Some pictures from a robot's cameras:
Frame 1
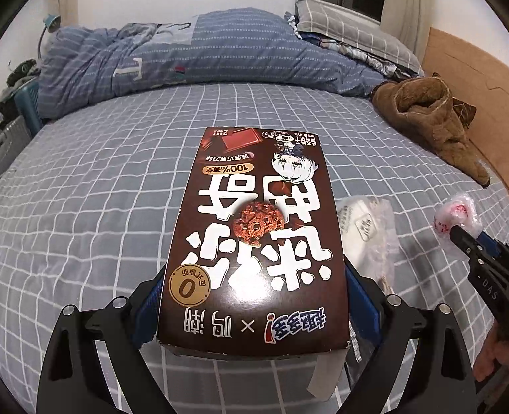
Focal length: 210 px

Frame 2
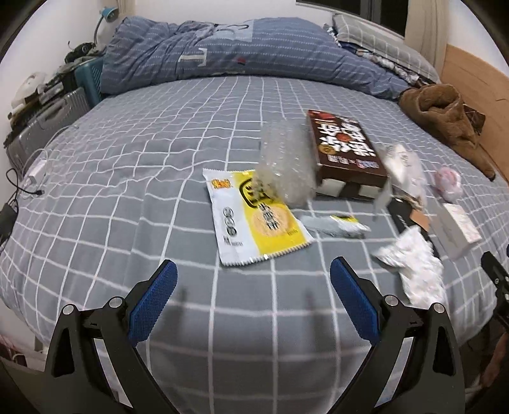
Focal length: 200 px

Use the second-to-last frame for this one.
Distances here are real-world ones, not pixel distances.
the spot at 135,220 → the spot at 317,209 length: 21.4 cm
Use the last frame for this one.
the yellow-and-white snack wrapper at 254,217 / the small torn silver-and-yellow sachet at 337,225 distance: 8.4 cm
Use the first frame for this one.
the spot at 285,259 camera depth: 9.4 cm
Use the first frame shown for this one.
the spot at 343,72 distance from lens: 61.0 cm
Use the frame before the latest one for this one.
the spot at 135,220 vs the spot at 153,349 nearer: the spot at 153,349
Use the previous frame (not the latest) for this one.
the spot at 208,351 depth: 6.9 cm
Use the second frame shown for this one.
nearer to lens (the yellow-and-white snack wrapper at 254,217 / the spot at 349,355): the spot at 349,355
